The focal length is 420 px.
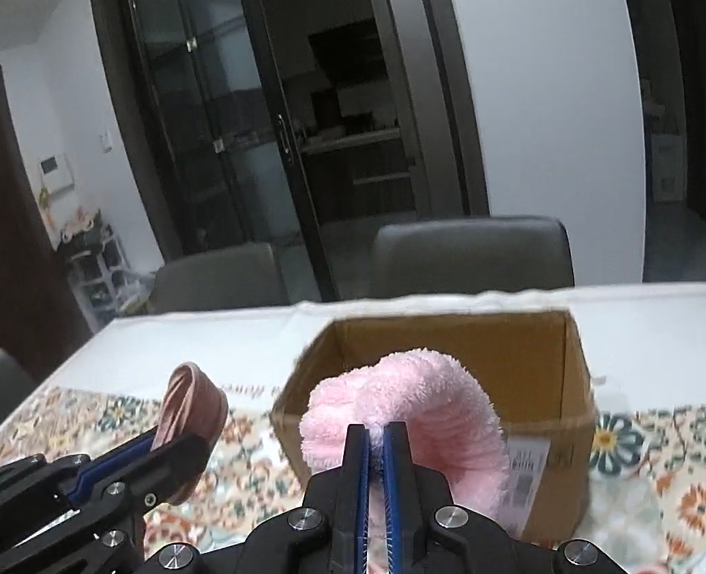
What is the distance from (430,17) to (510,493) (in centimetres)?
142.5

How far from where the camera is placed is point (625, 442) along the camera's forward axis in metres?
0.340

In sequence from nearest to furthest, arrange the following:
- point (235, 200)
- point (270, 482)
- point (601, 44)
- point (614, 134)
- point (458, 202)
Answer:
point (270, 482)
point (601, 44)
point (614, 134)
point (458, 202)
point (235, 200)

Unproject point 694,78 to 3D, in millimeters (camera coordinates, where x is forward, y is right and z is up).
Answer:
(2075, 2491, 1649)

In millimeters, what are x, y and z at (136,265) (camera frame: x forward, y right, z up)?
(2046, -1163, 136)

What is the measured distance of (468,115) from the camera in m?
1.273

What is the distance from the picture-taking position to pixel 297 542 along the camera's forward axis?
0.223 ft

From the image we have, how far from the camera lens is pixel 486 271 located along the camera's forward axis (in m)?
0.694

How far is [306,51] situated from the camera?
3.243 m

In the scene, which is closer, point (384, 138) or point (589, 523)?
point (589, 523)

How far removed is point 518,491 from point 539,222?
51.9cm

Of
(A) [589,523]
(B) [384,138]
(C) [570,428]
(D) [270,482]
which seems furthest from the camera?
(B) [384,138]

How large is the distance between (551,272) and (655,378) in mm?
279

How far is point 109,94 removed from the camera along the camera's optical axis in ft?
5.280

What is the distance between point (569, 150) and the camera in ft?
3.966

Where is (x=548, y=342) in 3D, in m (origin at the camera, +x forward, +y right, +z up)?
(0.343, 0.173, -0.048)

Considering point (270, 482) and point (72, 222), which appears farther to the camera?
point (72, 222)

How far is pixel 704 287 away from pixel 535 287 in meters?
0.315

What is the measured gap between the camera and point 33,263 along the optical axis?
1.712m

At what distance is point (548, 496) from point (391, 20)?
5.356ft

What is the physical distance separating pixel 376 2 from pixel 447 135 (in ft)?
2.070

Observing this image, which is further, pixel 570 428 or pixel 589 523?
pixel 589 523

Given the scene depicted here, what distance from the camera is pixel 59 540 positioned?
76 mm
